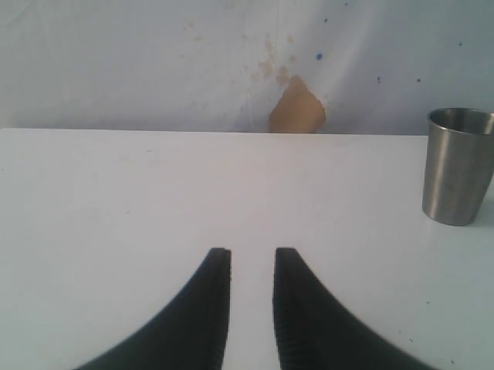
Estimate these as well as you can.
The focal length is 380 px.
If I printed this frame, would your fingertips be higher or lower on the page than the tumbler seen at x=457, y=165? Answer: lower
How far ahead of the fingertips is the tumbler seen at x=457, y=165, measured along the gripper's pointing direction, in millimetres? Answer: 287 mm
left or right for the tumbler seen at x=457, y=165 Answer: right
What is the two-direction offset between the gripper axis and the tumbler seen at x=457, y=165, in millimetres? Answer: 226 mm right and 70 mm down
